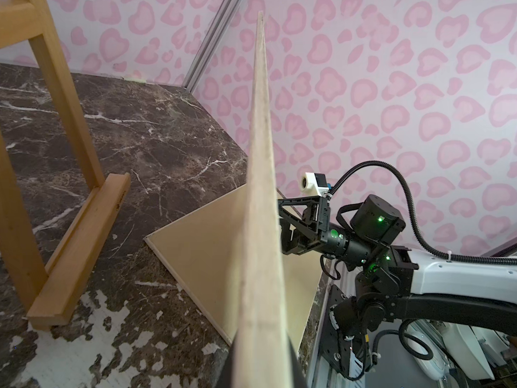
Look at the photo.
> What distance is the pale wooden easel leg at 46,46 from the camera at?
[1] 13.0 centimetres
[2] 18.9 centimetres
[2] 18.9 centimetres
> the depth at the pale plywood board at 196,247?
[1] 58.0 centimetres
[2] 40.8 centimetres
[2] 40.8 centimetres
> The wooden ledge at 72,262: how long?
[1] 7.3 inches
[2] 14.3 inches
[1] 7.3 inches
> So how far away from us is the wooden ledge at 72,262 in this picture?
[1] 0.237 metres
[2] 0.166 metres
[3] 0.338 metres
[1] 0.237 metres
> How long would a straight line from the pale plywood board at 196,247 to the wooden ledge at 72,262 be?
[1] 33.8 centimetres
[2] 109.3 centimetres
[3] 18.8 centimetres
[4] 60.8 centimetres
[3] 18.8 centimetres
